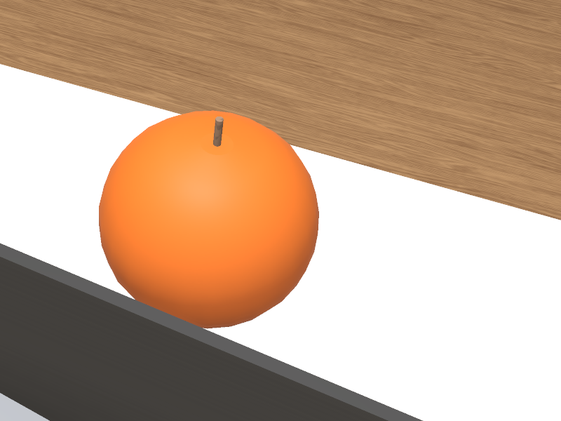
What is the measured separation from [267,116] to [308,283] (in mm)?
1093

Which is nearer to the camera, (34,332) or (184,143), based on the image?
(34,332)

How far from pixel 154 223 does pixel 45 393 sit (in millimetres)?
60

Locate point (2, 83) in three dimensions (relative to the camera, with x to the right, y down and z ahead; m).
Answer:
(-0.112, -0.051, 0.482)

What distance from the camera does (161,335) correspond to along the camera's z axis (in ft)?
1.019

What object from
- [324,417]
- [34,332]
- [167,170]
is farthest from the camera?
[167,170]

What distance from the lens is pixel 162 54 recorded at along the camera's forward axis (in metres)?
1.572

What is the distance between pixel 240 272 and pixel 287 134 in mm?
1129

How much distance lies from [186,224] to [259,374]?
0.233ft

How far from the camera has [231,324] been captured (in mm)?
387

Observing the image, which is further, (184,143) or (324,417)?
(184,143)

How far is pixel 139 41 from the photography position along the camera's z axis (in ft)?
5.207

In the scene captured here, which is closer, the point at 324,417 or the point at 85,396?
the point at 324,417

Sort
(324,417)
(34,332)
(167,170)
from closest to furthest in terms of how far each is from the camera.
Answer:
(324,417) < (34,332) < (167,170)

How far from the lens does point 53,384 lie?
347 millimetres

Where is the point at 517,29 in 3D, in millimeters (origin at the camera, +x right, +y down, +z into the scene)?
(337, -257, 1704)

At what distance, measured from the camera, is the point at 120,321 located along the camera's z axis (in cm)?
31.4

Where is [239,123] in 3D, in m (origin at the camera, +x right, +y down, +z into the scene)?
(-0.013, -0.028, 0.383)

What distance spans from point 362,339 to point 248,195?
0.077 metres

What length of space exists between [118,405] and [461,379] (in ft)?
0.406

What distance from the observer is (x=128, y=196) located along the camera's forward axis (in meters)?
0.369

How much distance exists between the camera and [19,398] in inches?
14.18

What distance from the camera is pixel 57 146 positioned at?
460 mm
